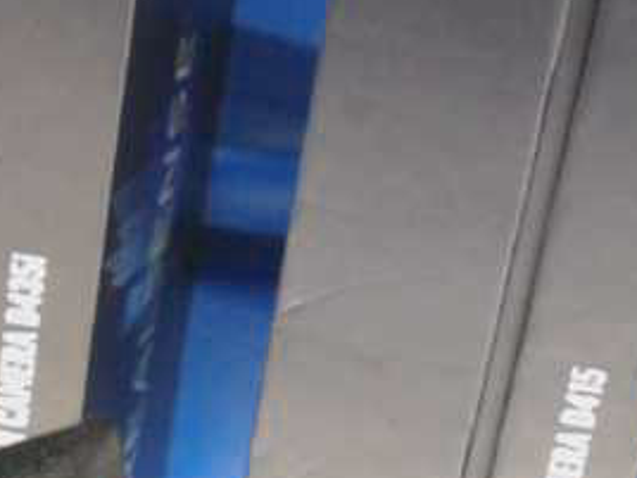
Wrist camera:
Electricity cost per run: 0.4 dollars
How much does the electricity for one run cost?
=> 0.4 dollars
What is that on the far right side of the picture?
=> It looks like a grey box with white lettering for a D415 camera.
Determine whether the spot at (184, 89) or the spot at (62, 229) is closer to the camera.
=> spot at (62, 229)
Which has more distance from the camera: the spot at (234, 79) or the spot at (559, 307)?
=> spot at (234, 79)
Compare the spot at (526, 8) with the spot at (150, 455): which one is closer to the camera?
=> spot at (526, 8)
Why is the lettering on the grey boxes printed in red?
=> It's white, not red.
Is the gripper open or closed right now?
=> Can't tell from this view.
